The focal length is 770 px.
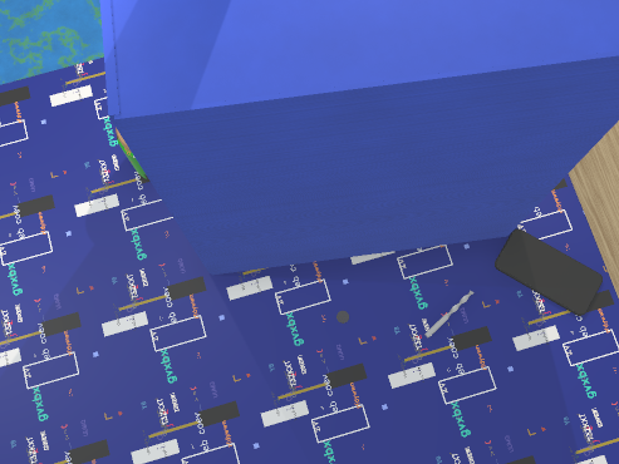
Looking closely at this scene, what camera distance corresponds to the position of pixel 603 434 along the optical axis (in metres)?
1.067

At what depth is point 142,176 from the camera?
115.8 cm

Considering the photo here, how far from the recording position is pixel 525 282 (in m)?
1.115

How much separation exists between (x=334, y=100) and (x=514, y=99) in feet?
0.521

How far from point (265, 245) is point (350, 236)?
11.4 centimetres

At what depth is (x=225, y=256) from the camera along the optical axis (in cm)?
103.1

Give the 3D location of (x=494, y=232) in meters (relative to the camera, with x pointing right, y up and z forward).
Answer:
(0.266, -0.001, 1.106)

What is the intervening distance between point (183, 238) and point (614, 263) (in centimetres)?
114.0

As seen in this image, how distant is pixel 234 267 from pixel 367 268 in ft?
0.642

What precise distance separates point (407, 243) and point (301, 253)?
6.07 inches

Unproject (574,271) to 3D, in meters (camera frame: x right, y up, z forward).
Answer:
(0.386, -0.058, 1.119)

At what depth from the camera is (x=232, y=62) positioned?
591 mm

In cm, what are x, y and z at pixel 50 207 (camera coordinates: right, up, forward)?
(-39.1, 3.7, 115.8)

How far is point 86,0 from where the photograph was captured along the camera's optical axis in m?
2.196

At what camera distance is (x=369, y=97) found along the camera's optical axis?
1.974 ft

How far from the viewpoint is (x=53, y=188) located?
1.166 metres

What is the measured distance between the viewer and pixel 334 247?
41.95 inches
